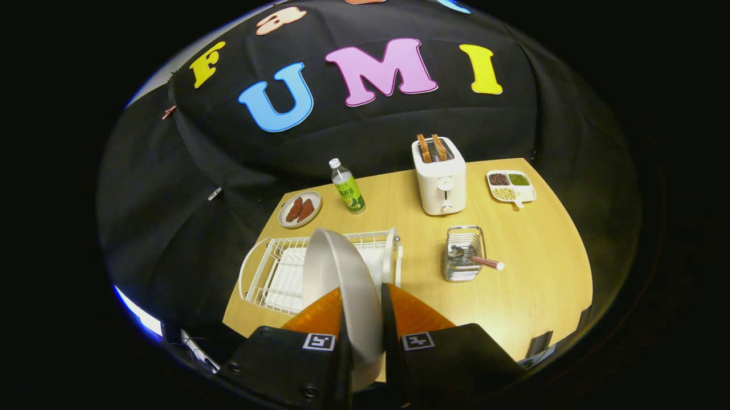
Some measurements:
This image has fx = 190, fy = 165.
Which has the larger depth value, the bottle located at (347, 189) or the spot at pixel (338, 315)?
the bottle located at (347, 189)
How far is the spot at pixel (402, 205) from where the picture was taken?
about 57.4 cm
Give me the range from the camera to the spot at pixel (327, 184).
about 80.6 cm
